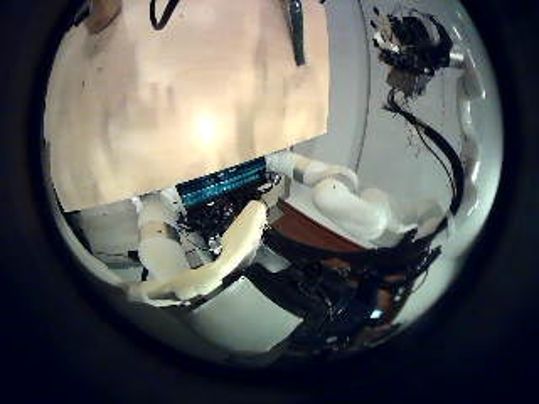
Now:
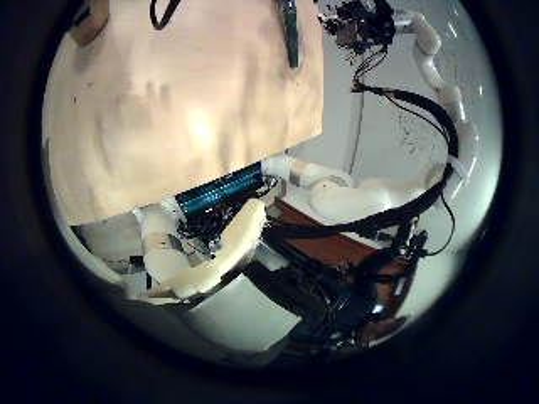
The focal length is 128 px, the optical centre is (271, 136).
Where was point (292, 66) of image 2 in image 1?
[298, 64]
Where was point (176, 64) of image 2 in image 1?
[182, 60]
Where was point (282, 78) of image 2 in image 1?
[287, 77]
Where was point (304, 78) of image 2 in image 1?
[311, 77]
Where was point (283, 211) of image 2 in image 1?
[285, 212]
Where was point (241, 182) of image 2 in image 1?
[244, 178]
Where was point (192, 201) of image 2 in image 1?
[193, 194]
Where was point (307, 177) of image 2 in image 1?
[311, 174]
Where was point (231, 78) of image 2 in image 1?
[236, 75]
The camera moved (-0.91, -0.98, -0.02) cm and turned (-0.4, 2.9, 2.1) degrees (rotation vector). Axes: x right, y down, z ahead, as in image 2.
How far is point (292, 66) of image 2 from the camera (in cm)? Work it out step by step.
Match in image 1: (298, 64)
Lens distortion: too large to triangulate
Estimated depth ≈ 43.0 cm
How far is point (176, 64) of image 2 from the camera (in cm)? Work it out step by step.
Match in image 1: (182, 60)
Lens distortion: too large to triangulate
Estimated depth ≈ 19.8 cm
